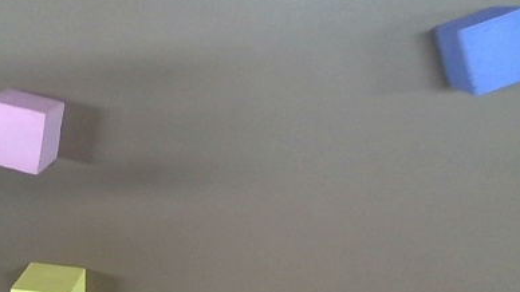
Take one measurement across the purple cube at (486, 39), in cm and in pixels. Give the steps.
True span ≈ 7.0 cm
Edge pixels: (478, 12), (500, 88)
Span in the image = √((500 - 478)² + (88 - 12)²) = 79 px
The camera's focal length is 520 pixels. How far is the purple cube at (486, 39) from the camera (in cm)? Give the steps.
Distance from the camera = focal length × true span / span in the image = 520 × 7.0 / 79 = 46.1 cm
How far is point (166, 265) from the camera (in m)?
0.587
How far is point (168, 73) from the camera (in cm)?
52.1
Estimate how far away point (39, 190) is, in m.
0.568
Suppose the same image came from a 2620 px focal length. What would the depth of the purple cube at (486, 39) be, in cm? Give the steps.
Distance from the camera = focal length × true span / span in the image = 2620 × 7.0 / 79 = 232.2 cm
